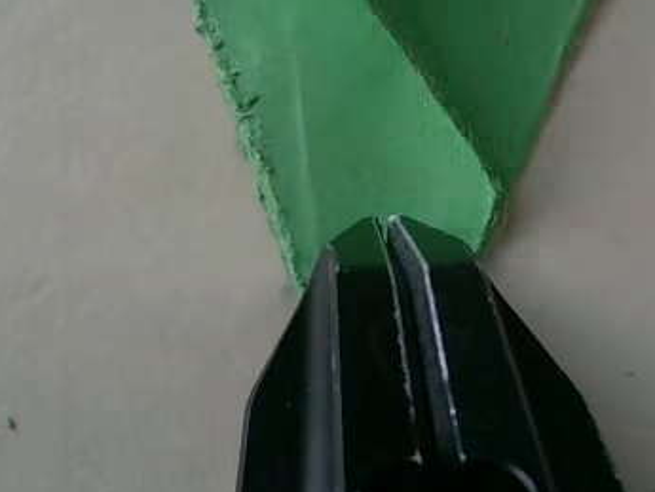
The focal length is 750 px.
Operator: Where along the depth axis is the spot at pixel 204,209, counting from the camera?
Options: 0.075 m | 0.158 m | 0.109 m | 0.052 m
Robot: 0.109 m
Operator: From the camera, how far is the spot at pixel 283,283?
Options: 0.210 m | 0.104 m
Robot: 0.104 m
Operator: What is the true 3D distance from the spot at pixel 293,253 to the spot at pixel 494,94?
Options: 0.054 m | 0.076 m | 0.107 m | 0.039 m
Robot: 0.039 m
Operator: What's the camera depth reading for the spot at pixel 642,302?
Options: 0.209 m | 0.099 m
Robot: 0.099 m
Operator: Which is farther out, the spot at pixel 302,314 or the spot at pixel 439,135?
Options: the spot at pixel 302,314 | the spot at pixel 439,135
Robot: the spot at pixel 439,135
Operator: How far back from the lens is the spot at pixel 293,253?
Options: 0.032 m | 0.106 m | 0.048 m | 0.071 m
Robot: 0.106 m
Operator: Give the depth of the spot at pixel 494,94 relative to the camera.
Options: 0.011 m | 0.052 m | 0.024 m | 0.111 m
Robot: 0.111 m
